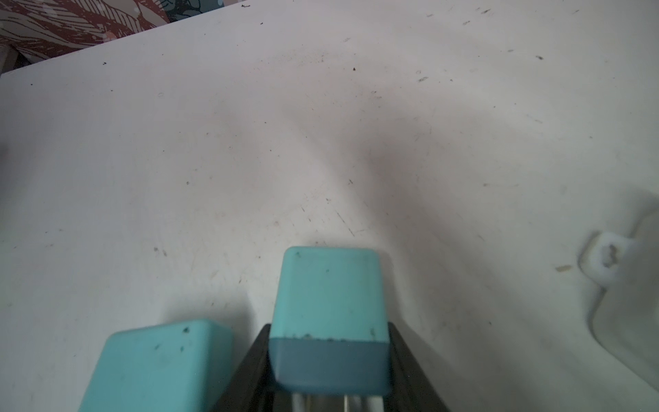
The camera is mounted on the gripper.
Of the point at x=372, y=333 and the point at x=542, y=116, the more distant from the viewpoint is the point at x=542, y=116.
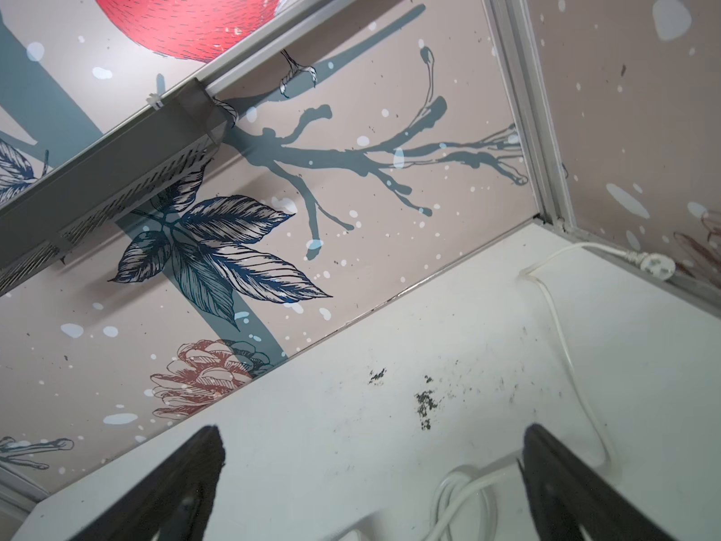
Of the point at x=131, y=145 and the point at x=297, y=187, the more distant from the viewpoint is the point at x=297, y=187.
